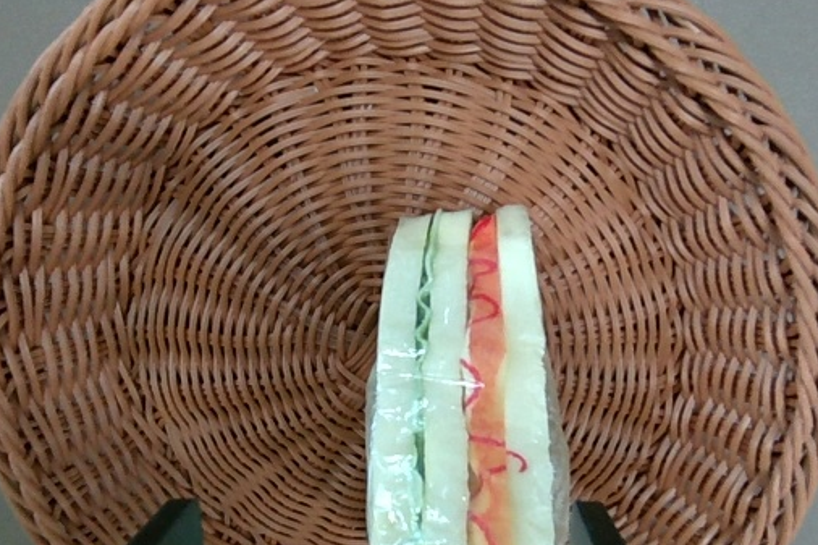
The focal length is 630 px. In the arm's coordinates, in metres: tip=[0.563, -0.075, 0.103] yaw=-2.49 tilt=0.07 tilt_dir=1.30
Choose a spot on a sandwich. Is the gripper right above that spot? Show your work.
Sandwich: at (458, 461)
Where the gripper would land: (393, 499)
Gap right in the picture ≈ 0.018 m
Gap up in the picture ≈ 0.007 m
Picture right, in the arm's axes = (cos(yaw), sin(yaw)) = (cos(-2.49), sin(-2.49)) = (-0.795, -0.606)
Picture up, in the arm's axes = (-sin(yaw), cos(yaw)) = (0.606, -0.795)
Move = gap right * picture right + gap up * picture up = 0.018 * (-0.795, -0.606) + 0.007 * (0.606, -0.795) = (-0.010, -0.016) m
New position = tip + move = (0.563, -0.075) + (-0.010, -0.016) = (0.553, -0.091) m
Distance to move = sqrt((-0.010)^2 + (-0.016)^2) = 0.019 m
Lined up (within 0.02 m)? 0.019 < 0.02, so yes
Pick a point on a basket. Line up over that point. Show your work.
Basket: at (159, 236)
Where the gripper would land: (393, 499)
Gap right in the picture ≈ -0.100 m
Gap up in the picture ≈ 0.064 m
Picture right, in the arm's axes = (cos(yaw), sin(yaw)) = (cos(-2.49), sin(-2.49)) = (-0.795, -0.606)
Picture up, in the arm's axes = (-sin(yaw), cos(yaw)) = (0.606, -0.795)
Move = gap right * picture right + gap up * picture up = -0.100 * (-0.795, -0.606) + 0.064 * (0.606, -0.795) = (0.118, 0.010) m
New position = tip + move = (0.563, -0.075) + (0.118, 0.010) = (0.681, -0.065) m
Distance to move = sqrt(0.118^2 + 0.010^2) = 0.118 m
Lined up before the move (within 0.02 m)? 0.118 >= 0.02, so no
